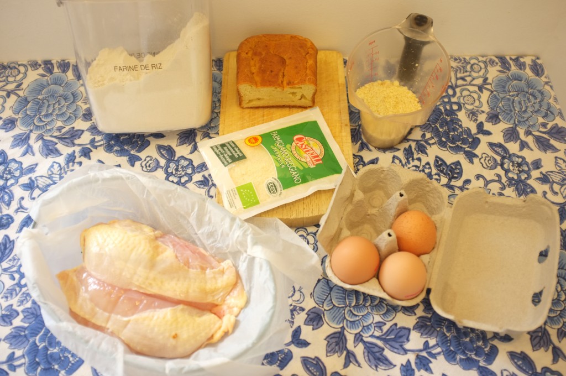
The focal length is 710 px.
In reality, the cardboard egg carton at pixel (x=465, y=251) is 0.130m wide.
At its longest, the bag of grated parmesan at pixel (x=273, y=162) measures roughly 0.144m.
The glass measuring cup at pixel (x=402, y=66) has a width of 0.116m.
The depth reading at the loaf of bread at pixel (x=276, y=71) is 0.807m.
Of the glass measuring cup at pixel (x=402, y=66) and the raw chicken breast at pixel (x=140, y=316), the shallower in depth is the raw chicken breast.
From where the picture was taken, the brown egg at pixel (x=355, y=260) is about 0.674m away.
